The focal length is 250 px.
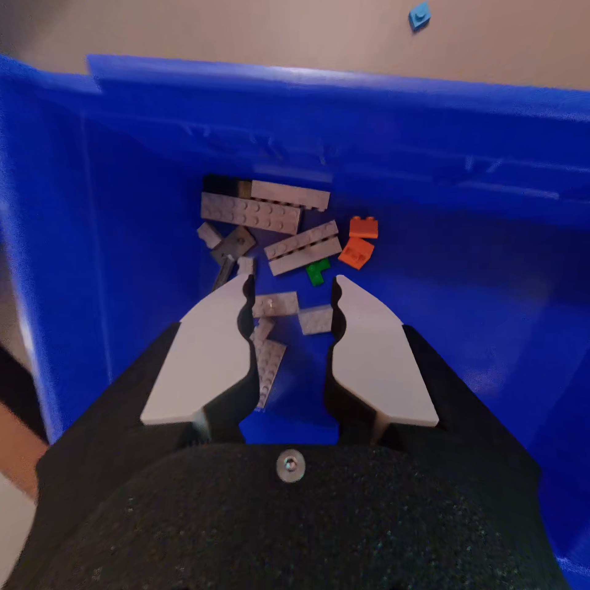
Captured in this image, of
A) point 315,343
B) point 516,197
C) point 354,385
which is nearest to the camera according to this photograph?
point 354,385

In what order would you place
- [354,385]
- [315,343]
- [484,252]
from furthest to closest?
[315,343]
[484,252]
[354,385]

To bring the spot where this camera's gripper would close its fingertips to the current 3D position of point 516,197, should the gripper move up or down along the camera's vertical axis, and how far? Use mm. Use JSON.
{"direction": "up", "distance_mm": 32}

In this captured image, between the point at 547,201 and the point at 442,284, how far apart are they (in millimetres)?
65

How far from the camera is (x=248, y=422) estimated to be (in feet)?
0.678

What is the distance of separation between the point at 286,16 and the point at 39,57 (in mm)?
171

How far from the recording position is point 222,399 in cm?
6.5

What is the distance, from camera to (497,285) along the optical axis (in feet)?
0.503

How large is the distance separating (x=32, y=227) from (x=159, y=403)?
0.254 feet

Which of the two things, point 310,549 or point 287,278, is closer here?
point 310,549

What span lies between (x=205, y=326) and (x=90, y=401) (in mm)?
86

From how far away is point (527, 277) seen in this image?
149mm

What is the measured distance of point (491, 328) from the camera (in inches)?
6.37

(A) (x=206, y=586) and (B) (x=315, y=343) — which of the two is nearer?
(A) (x=206, y=586)

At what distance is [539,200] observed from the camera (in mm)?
104

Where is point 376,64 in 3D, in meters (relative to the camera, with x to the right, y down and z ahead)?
(0.045, -0.127, 0.137)

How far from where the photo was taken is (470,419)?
62 mm

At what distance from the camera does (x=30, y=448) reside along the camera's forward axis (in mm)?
231

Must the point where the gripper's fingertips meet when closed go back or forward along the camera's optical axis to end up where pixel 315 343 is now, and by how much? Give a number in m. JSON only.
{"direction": "forward", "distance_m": 0.043}

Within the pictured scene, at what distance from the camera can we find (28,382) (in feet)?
0.855

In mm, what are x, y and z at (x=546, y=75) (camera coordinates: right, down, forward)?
(127, -111, 125)

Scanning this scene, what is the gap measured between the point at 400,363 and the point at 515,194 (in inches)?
3.49

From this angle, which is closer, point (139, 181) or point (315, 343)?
point (139, 181)

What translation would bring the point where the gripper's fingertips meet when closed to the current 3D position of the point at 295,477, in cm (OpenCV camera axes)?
(0.1, 4.6, -9.4)

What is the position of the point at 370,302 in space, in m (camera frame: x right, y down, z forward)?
(0.032, 0.003, 0.105)

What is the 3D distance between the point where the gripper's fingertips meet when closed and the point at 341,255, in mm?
38

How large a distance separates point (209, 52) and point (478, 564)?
0.763 feet
